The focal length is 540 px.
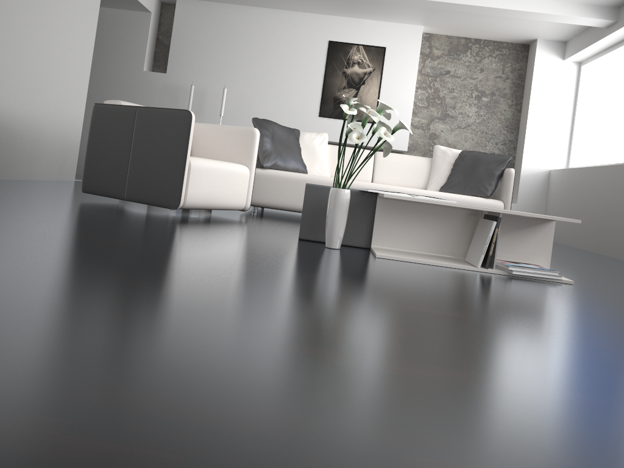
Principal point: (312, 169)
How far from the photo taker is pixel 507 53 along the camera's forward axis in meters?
7.11

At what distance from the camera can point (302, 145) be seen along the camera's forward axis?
502cm

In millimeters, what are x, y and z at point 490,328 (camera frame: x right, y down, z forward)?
(484, 429, 1452)

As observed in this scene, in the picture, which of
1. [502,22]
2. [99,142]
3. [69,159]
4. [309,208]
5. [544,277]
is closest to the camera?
[544,277]

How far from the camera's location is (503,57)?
7109mm

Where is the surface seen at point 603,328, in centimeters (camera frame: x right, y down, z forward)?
(90, 49, 166)

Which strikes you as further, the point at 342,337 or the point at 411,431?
the point at 342,337

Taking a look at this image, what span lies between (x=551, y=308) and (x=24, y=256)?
5.68 feet

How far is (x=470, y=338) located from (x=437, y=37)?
638 centimetres

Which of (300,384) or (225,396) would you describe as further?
(300,384)

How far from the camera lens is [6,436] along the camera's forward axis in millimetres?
603

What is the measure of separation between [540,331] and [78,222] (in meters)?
1.97

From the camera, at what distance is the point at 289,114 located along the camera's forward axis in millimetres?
6977

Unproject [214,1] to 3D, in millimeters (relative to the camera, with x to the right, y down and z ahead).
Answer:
(-1278, -2209, 7052)

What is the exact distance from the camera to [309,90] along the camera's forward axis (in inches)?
274

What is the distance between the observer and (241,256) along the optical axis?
211 cm

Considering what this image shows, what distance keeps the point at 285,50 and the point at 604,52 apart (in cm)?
380

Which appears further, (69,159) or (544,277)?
(69,159)

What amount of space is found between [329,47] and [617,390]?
20.5 feet

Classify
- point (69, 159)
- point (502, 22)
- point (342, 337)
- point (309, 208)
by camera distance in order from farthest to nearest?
point (502, 22) > point (69, 159) > point (309, 208) > point (342, 337)

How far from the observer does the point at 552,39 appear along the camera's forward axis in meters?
6.77

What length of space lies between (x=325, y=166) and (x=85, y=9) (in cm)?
293

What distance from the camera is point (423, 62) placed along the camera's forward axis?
717 centimetres
